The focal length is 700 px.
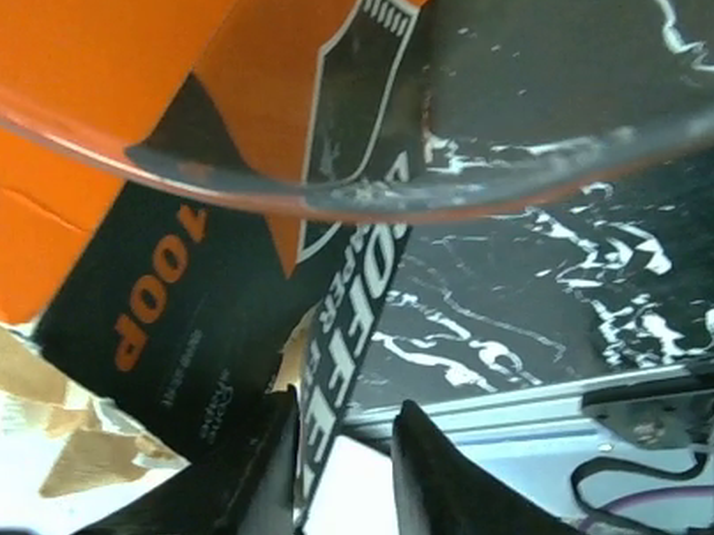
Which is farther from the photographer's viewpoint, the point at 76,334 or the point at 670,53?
the point at 670,53

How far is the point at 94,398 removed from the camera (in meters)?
0.091

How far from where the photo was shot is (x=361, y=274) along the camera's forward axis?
0.497 ft

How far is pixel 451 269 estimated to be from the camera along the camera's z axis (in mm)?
303

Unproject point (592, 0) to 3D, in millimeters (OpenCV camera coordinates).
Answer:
(59, -66, 177)

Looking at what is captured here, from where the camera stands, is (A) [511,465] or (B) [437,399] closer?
(B) [437,399]

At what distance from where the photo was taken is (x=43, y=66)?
0.090 m

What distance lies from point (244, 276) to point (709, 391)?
302 mm

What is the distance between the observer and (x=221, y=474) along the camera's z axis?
3.61 inches

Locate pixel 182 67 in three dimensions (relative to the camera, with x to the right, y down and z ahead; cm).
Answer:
(-2.4, -2.7, 9.7)

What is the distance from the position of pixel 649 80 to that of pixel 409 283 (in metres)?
0.153

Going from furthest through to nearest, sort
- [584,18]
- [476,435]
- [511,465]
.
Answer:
[511,465]
[476,435]
[584,18]

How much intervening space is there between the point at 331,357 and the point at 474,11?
10.4 cm

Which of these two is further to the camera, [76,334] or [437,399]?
[437,399]

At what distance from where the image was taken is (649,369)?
340 mm

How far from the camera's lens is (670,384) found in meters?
0.360

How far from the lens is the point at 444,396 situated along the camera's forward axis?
43.9 cm

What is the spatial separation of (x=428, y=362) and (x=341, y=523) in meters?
0.193

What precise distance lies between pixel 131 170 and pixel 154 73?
0.014 m

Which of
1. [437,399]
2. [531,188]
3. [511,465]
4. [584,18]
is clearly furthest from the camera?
[511,465]

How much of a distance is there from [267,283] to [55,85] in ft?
0.155

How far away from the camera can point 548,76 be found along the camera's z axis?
0.201 meters

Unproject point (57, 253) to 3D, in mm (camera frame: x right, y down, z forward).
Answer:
(-37, -2, 85)
